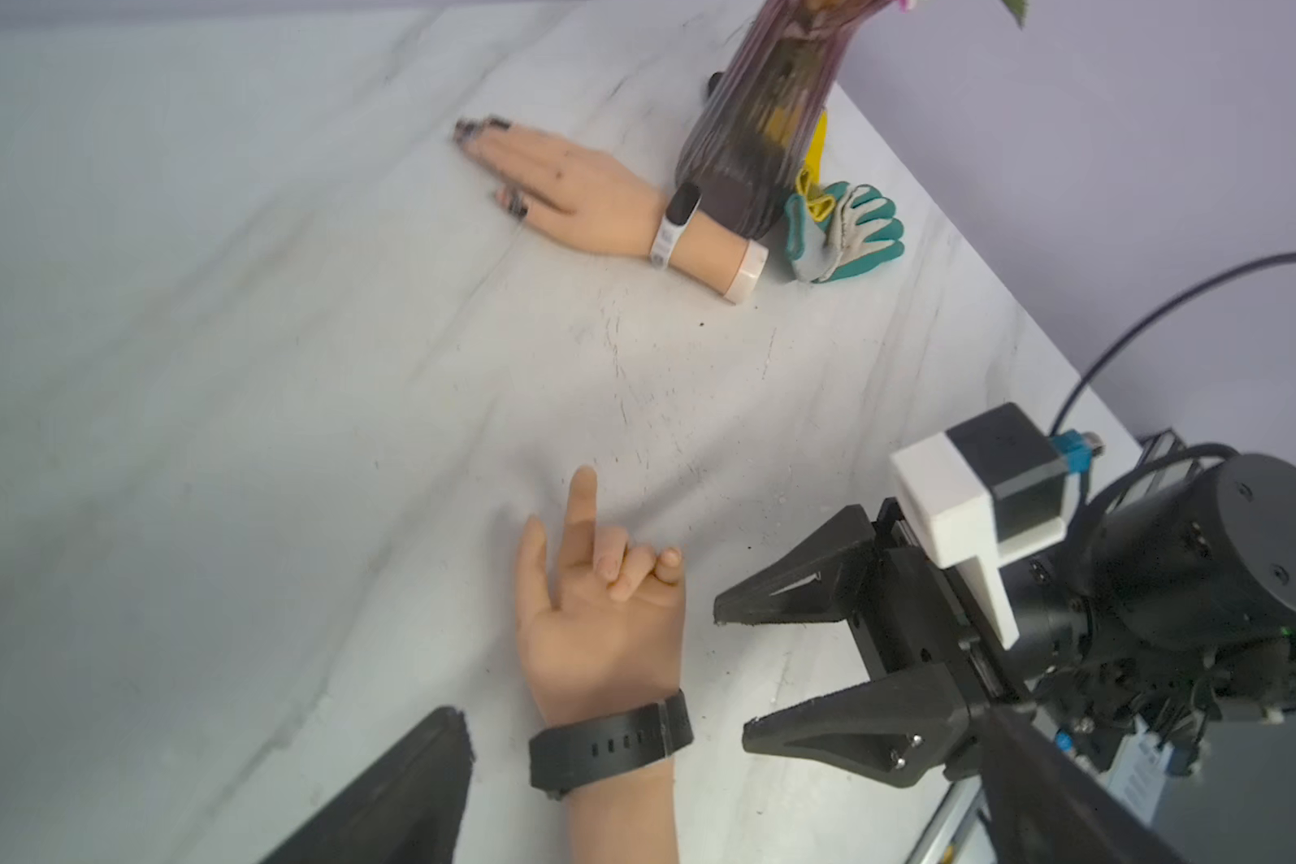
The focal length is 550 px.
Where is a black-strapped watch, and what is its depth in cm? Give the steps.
Pixel: (582, 753)
Endpoints: (530, 770), (689, 725)
Apparent size = sqrt((689 - 530)^2 + (770 - 725)^2) = 165 px
Actual size: about 7.0 cm
Distance from the camera = focal length * actual size / apparent size = 550 * 7.0 / 165 = 23.3 cm
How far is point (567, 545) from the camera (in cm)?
30.5
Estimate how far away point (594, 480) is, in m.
0.324
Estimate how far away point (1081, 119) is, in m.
0.593
